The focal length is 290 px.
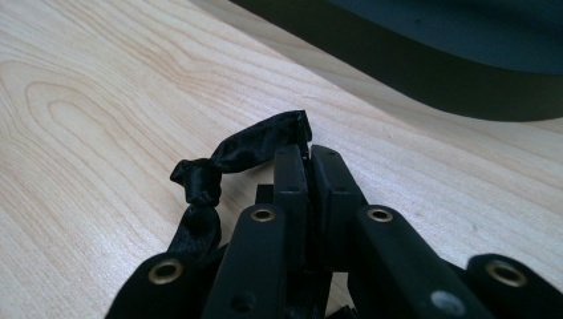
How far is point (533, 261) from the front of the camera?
0.101 meters

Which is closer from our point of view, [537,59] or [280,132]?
[280,132]

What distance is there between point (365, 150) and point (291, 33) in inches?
3.05

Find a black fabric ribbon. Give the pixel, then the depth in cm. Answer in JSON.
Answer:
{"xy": [226, 156], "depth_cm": 9.6}

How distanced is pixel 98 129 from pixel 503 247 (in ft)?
0.584

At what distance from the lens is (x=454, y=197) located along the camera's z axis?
0.112 meters

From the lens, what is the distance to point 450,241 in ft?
0.346

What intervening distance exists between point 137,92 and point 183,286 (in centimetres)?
12.2

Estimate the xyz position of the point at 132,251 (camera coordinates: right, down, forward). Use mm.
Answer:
(-58, 36, 112)

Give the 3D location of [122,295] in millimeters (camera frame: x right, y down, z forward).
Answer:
(-29, 25, 52)

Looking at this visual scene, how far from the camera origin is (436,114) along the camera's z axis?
0.421ft

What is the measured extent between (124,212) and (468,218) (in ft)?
0.448

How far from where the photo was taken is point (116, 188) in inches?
4.91

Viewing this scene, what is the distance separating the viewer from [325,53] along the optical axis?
5.82 inches

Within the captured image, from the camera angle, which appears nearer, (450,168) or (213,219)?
(213,219)

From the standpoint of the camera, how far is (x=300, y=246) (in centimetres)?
7.6

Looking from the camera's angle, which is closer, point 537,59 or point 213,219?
point 213,219

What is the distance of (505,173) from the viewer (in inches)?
4.51
